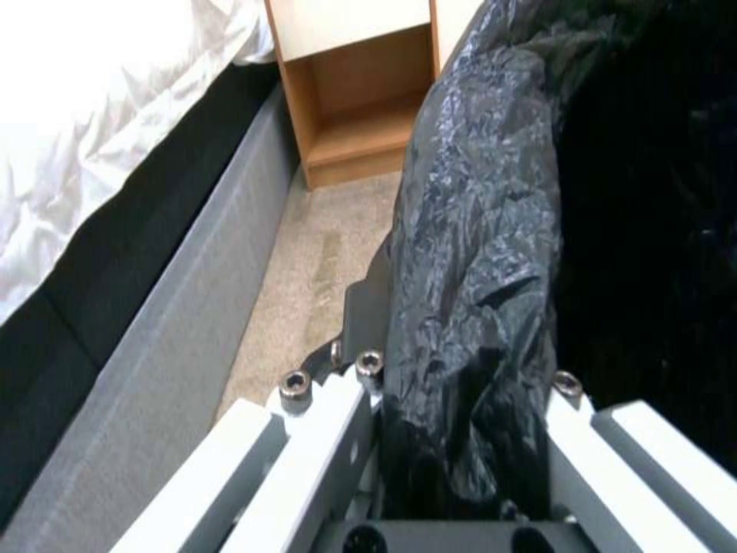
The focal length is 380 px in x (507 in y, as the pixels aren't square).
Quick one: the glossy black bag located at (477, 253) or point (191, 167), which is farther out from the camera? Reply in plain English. Ranking point (191, 167) and the glossy black bag located at (477, 253) by depth, the farther comes out as point (191, 167).
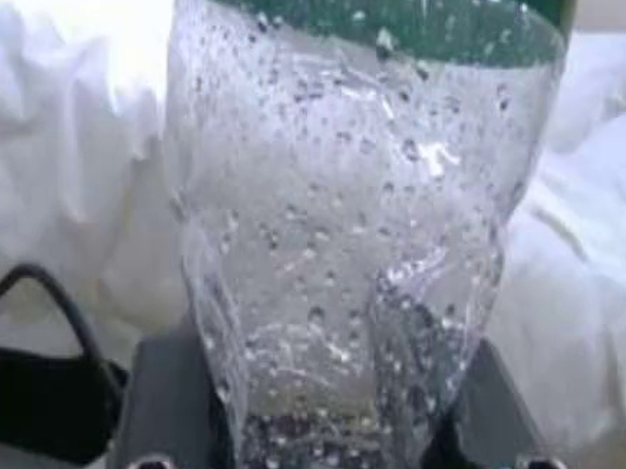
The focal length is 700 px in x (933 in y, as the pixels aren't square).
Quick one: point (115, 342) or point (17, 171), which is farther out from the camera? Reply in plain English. Ranking point (17, 171) and point (115, 342) by depth, the farther comes out as point (115, 342).
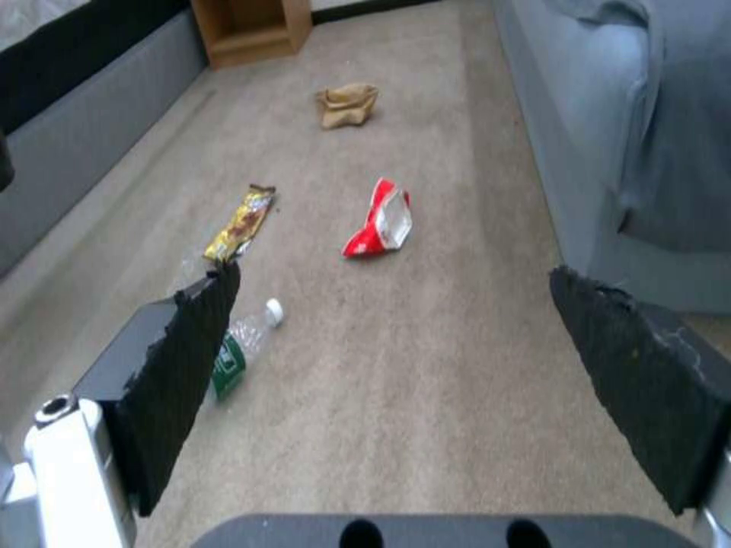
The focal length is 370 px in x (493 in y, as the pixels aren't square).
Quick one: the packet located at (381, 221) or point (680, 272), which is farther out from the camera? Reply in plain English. Ranking point (680, 272) and the packet located at (381, 221) by depth, the farther comes out as the packet located at (381, 221).
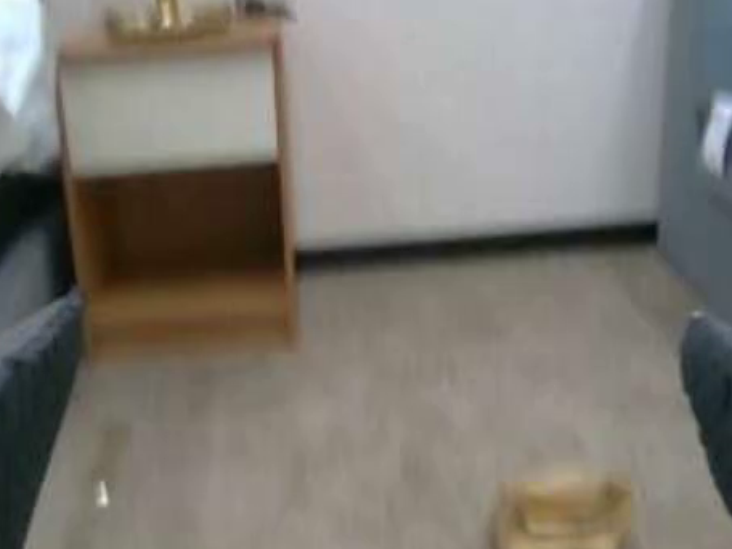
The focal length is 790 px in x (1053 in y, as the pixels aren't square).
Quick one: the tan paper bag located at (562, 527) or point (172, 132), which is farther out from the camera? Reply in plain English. Ranking point (172, 132) and the tan paper bag located at (562, 527) by depth, the farther comes out as point (172, 132).
